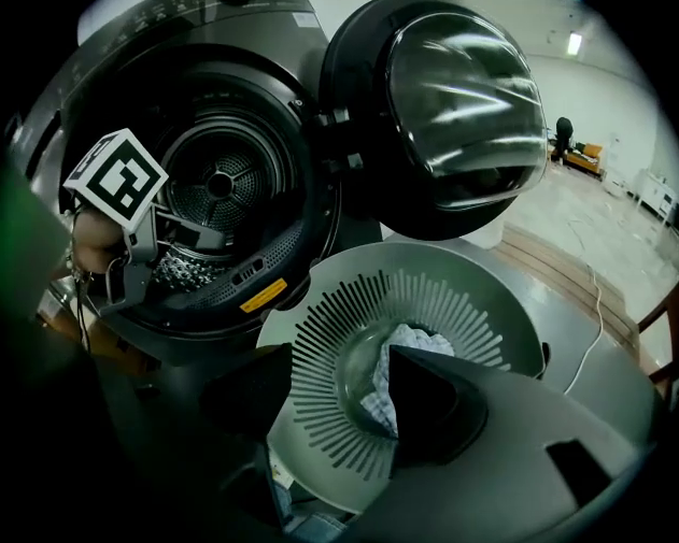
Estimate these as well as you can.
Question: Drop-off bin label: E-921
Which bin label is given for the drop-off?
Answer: The drop-off bin label is E-921.

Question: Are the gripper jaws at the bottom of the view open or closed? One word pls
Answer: Open

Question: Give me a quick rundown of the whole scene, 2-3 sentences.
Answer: A dark front-loading machine stands with its round door swung wide, showing a metal drum inside. In front of it is a pale green slotted basket holding a checked cloth, and a white cube with a black-and-white marker is on the left. The background is a bright room with a shiny floor and some furniture along the far side.

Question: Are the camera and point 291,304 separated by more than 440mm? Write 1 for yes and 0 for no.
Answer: 0

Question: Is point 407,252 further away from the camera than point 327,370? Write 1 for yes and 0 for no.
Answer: 0

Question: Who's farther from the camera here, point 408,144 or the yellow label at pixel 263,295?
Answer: The yellow label at pixel 263,295.

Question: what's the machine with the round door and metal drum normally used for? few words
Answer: Washing or drying clothes

